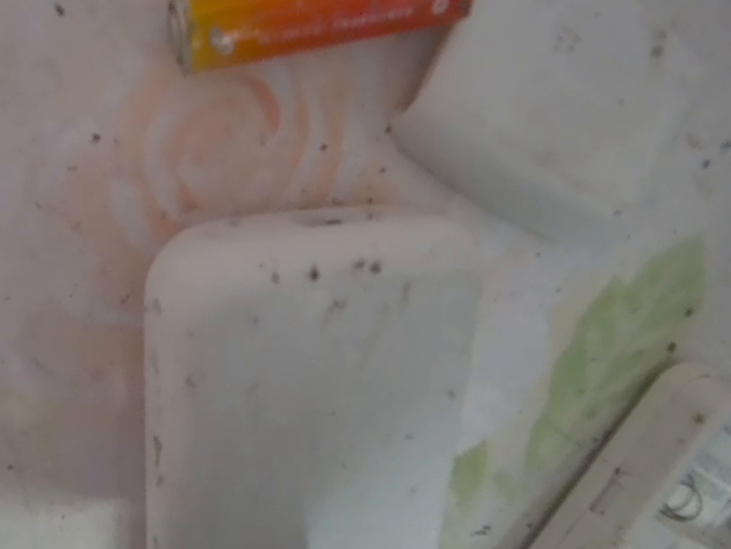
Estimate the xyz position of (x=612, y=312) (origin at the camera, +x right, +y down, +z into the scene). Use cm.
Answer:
(4.6, 0.7, 13.5)

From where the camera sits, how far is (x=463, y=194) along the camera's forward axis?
111 mm

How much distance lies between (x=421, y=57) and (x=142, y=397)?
6.9 cm

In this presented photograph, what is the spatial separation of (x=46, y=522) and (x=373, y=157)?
0.082 metres

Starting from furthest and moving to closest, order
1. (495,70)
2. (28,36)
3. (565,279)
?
(565,279) > (495,70) > (28,36)

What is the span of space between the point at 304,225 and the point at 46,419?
2.07 inches

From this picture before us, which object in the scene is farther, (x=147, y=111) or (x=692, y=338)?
(x=692, y=338)

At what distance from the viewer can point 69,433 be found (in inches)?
3.69

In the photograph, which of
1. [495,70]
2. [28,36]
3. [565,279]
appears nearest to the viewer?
[28,36]

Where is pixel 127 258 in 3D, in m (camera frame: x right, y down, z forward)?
(-0.038, -0.002, 0.089)

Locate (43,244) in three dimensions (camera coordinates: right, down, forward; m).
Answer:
(-0.049, -0.004, 0.083)

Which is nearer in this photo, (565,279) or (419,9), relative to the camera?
(419,9)

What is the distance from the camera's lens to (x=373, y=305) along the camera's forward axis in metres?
0.090

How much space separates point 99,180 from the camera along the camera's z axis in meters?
0.083

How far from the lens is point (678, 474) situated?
0.136 metres

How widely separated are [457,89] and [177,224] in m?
0.047

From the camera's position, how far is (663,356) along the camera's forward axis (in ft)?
0.476

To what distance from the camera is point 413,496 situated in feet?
0.348

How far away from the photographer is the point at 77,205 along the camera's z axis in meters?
0.083

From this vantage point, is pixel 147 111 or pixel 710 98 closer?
pixel 147 111

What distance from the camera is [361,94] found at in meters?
0.098

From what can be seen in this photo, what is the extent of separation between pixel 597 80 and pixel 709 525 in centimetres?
9.1

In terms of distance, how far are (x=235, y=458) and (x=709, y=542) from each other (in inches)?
4.33
